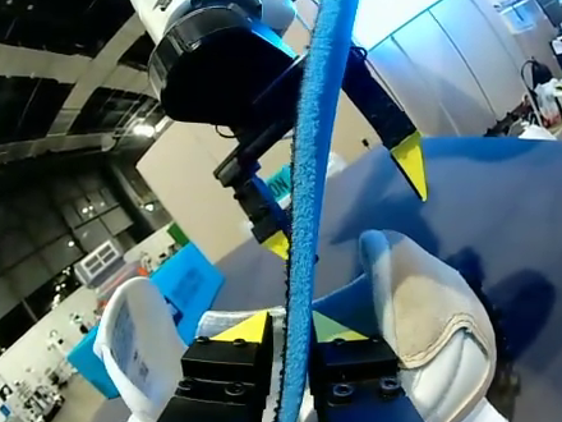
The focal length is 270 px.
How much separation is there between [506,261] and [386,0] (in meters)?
1.831

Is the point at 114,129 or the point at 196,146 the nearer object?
the point at 196,146

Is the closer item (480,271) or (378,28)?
(480,271)

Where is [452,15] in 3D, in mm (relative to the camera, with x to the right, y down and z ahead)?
(1450, -1673, 1498)

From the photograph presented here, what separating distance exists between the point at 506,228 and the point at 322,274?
0.823 ft

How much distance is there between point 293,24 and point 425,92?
46.69 inches

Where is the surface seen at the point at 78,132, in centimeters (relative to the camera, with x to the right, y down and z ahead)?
(-516.0, -197.2, 522.7)

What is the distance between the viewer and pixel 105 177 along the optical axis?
6.763 metres

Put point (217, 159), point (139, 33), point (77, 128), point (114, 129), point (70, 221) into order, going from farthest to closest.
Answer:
point (114, 129) > point (70, 221) > point (77, 128) > point (139, 33) > point (217, 159)

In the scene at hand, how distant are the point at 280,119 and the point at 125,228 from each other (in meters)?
7.986

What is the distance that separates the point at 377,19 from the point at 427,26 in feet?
2.126

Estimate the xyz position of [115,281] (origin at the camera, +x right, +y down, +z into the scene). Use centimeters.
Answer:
(-192.1, 81.8, 263.2)

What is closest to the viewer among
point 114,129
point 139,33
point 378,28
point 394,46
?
point 378,28

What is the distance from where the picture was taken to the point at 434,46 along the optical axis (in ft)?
5.371

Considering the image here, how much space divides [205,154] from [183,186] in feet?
1.331

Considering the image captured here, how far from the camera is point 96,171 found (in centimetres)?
665.8

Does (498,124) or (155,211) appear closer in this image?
(498,124)

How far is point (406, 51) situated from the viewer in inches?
66.58

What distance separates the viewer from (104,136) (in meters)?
6.156

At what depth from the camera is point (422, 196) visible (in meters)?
0.136

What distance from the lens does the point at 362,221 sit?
437mm

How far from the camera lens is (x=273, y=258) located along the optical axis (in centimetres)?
58.8

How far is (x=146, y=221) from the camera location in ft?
22.604
